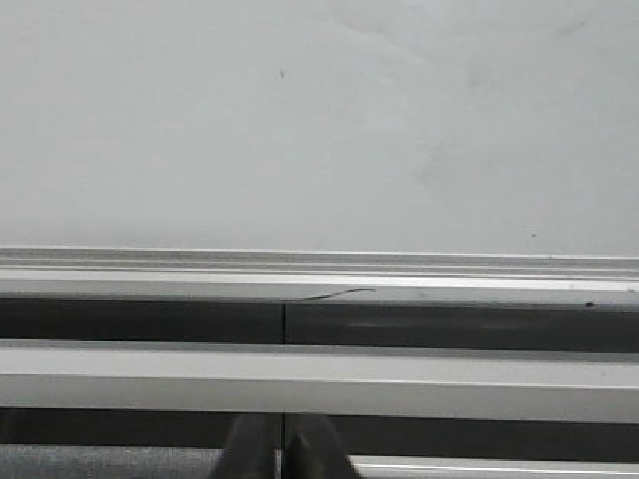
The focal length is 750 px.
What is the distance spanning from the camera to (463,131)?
0.739 feet

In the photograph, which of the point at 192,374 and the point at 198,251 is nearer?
the point at 198,251

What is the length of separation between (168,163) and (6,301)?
0.083 m

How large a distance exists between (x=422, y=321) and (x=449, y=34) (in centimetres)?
9.9

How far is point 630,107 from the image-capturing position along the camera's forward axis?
0.221 m

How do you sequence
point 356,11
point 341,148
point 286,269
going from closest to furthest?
point 356,11 < point 341,148 < point 286,269

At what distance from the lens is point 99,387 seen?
0.895ft

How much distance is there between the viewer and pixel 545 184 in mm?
234

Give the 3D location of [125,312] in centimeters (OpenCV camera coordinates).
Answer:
(-6.9, 2.6, 26.3)

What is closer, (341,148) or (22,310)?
(341,148)

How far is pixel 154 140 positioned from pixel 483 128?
0.324 ft

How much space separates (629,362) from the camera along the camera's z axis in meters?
0.276

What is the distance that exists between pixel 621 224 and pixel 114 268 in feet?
0.543

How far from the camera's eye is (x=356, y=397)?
0.929 ft

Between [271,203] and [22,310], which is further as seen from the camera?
[22,310]

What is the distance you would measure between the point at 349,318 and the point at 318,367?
28mm

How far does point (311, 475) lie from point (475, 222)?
162 millimetres

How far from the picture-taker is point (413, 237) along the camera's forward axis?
24.5 centimetres

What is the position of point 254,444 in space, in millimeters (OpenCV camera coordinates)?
(-9, 27, 98)

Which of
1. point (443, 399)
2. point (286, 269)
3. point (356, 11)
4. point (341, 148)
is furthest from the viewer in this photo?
point (443, 399)

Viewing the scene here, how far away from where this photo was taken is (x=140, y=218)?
0.798 feet

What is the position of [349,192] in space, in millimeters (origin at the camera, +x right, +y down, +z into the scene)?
(9, -15, 237)

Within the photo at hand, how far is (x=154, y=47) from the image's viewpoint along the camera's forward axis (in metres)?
0.214
